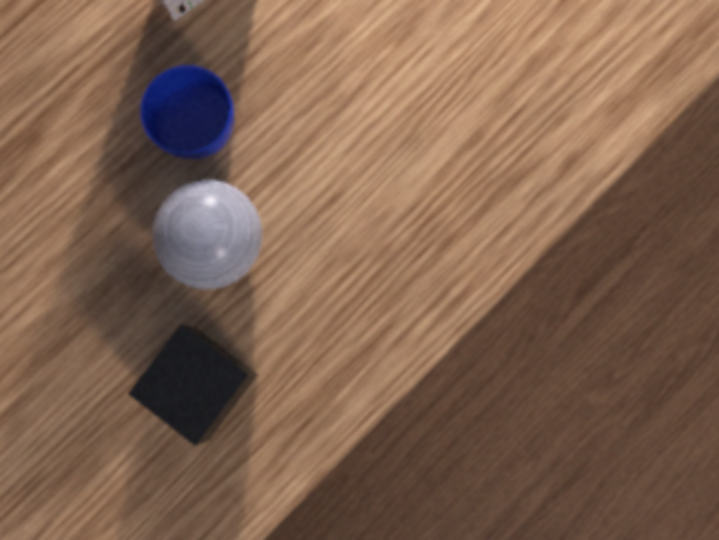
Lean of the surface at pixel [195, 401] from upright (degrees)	90
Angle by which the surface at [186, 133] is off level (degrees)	0
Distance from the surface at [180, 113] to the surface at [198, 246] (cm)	11.7
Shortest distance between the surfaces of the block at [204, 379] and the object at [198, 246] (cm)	2.3
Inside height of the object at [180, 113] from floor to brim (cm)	2.7
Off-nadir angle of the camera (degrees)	6
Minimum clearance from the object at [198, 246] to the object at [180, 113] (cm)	2.0
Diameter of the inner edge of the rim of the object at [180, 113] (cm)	5.5
